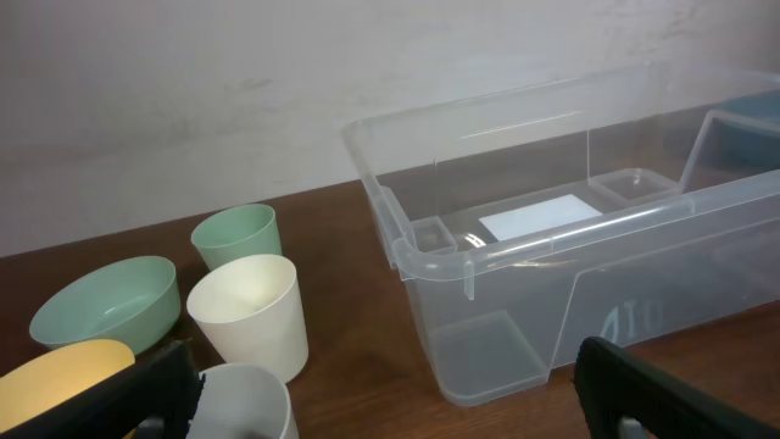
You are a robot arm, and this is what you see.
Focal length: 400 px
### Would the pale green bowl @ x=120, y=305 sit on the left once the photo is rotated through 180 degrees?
No.

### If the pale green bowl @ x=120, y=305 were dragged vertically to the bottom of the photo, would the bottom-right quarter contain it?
No.

